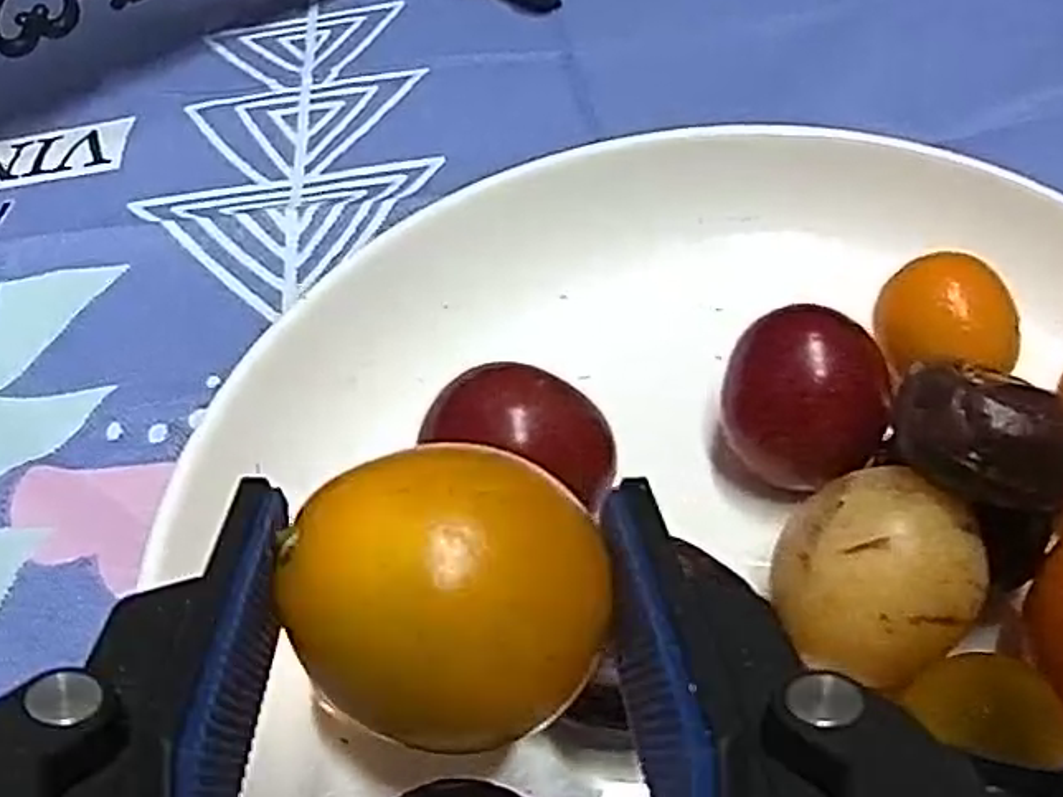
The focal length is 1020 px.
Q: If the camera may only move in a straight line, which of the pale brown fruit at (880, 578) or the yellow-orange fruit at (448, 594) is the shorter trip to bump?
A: The yellow-orange fruit
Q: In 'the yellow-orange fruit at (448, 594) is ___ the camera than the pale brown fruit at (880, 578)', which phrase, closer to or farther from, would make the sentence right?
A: Closer to
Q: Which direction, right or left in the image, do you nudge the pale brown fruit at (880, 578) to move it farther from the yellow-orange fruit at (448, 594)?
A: Right
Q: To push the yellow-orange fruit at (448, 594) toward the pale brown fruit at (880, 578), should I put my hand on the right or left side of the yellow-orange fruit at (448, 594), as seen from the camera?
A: Left
